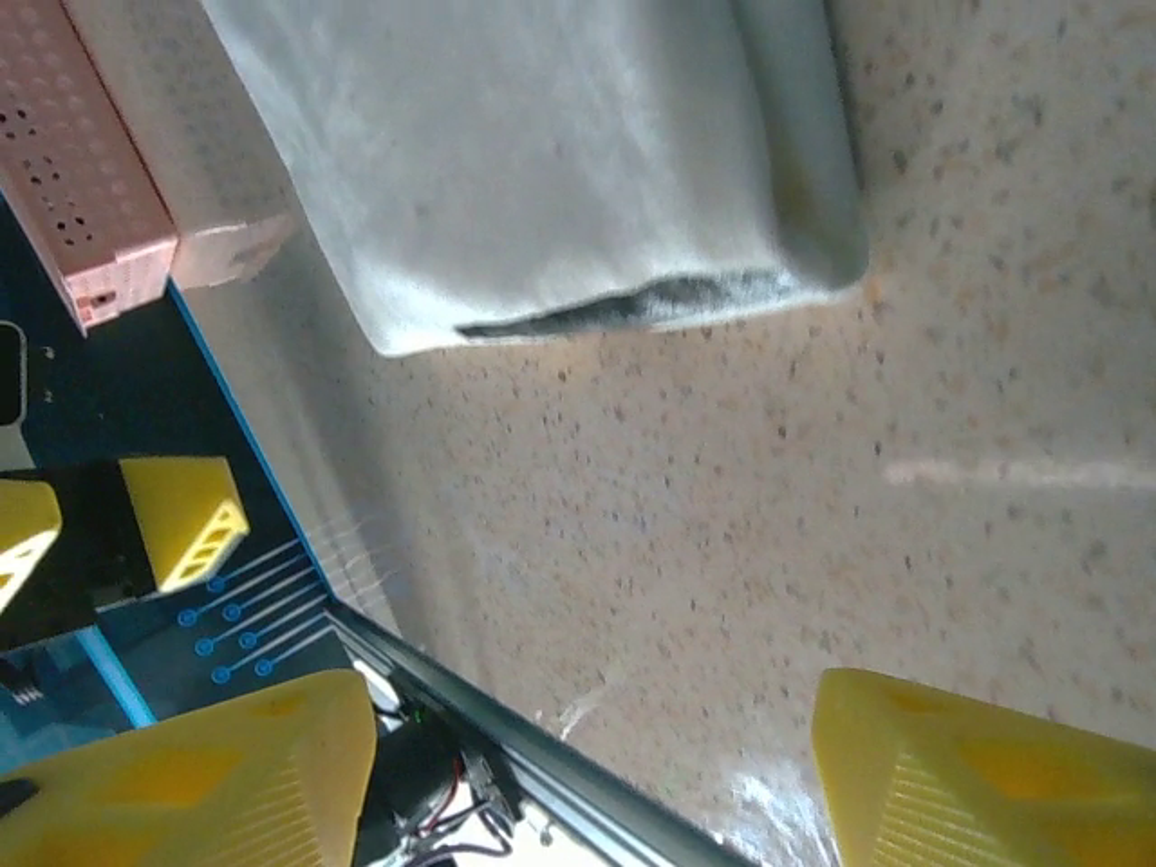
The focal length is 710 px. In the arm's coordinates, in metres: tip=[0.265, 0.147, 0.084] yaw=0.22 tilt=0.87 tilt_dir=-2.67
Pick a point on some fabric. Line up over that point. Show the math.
Fabric: at (515, 170)
Going straight down, the gripper lands at: (892, 461)
Offset right in the picture ≈ -0.077 m
Offset up in the picture ≈ 0.043 m
Picture right, in the arm's axes = (cos(yaw), sin(yaw)) = (cos(0.22), sin(0.22)) = (0.976, 0.218)
Picture up, in the arm's axes = (-sin(yaw), cos(yaw)) = (-0.218, 0.976)
Move = offset right × picture right + offset up × picture up = -0.077 × (0.976, 0.218) + 0.043 × (-0.218, 0.976) = (-0.085, 0.025) m
Goal = tip + move = (0.265, 0.147) + (-0.085, 0.025) = (0.180, 0.172) m
Distance to move = √((-0.085)² + 0.025²) = 0.089 m
Already lined up (within 0.02 m)? 0.089 ≥ 0.02, so no
